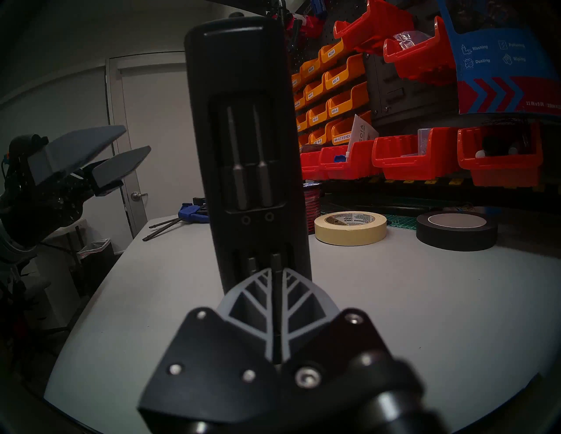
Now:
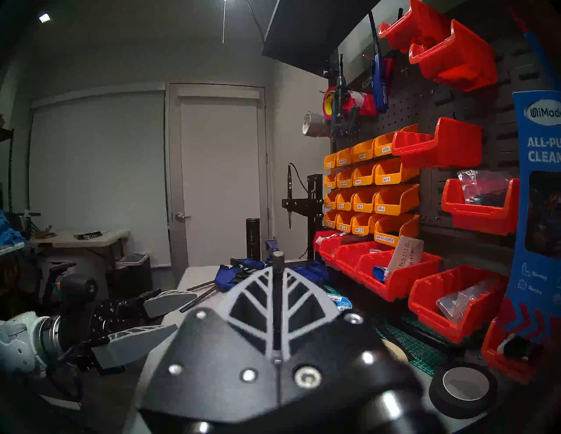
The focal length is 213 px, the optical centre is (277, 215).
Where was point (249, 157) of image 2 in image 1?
hidden
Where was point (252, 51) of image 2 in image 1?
[193, 16]
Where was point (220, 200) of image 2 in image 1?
[176, 173]
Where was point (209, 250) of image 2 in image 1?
hidden
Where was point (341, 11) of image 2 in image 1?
out of view
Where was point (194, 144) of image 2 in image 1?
[140, 116]
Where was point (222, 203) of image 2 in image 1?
[179, 175]
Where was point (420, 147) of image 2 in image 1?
[356, 22]
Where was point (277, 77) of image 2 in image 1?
hidden
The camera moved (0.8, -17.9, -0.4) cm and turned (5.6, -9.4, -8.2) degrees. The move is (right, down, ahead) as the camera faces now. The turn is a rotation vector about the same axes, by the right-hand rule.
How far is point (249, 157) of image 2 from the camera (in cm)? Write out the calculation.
Match in image 1: hidden, so can't triangulate
Estimated depth ≈ 240.5 cm
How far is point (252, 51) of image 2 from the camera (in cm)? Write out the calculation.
Match in image 1: (193, 16)
Lens distortion: too large to triangulate
Estimated depth ≈ 227.2 cm
